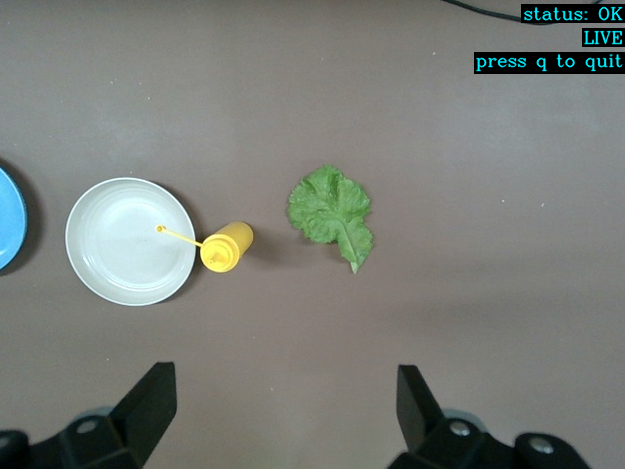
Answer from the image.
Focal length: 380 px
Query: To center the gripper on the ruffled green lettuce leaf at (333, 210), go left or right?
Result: right
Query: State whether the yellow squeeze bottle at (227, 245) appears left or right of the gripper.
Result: left
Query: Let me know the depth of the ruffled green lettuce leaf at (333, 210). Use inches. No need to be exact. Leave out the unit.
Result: 23
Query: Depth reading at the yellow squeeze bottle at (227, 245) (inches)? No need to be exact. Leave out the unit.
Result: 18
